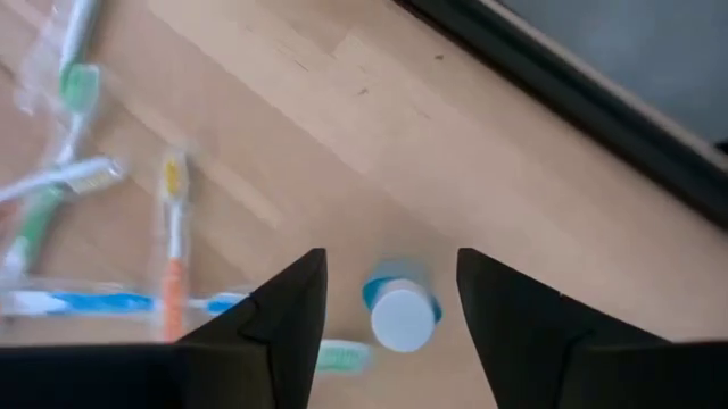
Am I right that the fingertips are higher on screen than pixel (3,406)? Yes.
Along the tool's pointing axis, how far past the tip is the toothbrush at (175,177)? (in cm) 12.7 centimetres.
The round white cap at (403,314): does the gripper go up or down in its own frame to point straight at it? Down.
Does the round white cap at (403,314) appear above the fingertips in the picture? No.
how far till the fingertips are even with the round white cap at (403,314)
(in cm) 1.4 centimetres.
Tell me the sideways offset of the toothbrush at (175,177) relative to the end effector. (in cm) Left 12.9 centimetres.
